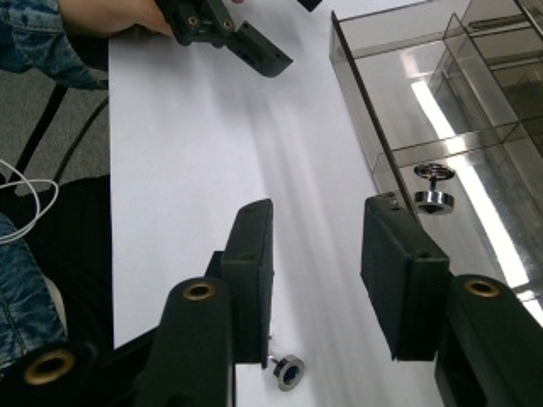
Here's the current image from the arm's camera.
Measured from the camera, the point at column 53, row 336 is 27.2 centimetres away.
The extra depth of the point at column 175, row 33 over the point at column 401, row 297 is 15.3 centimetres.
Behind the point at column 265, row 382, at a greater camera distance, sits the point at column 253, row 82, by 8.6 centimetres.
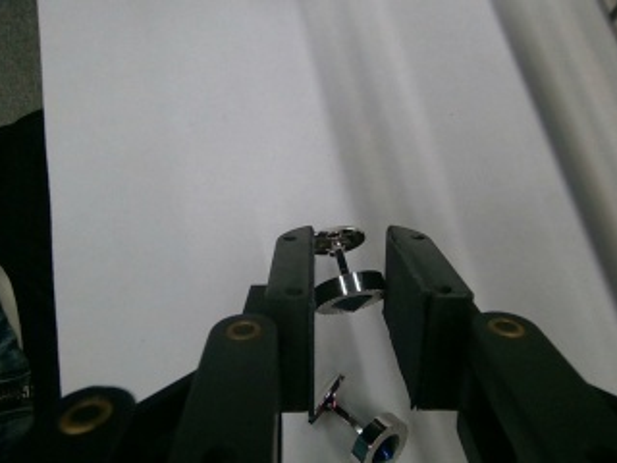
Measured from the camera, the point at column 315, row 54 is 15.7 centimetres away.
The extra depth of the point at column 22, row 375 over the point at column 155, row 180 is 5.5 centimetres.
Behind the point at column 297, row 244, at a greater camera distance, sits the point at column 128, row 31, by 6.8 centimetres.
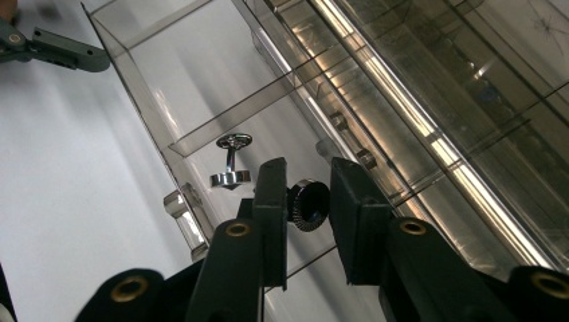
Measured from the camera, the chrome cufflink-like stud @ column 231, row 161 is 13.3 centimetres away.
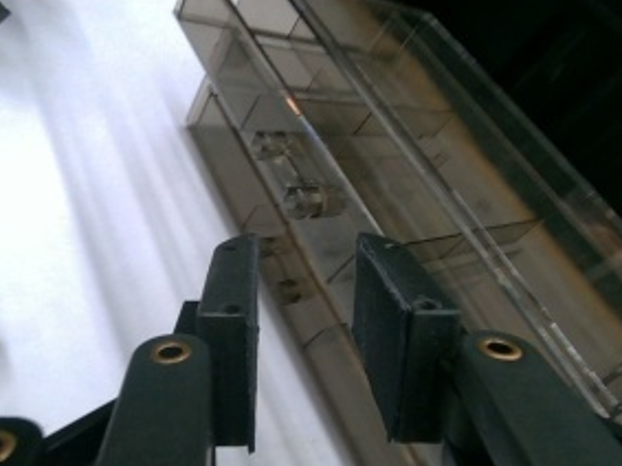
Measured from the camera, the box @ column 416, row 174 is 17.3 centimetres away.
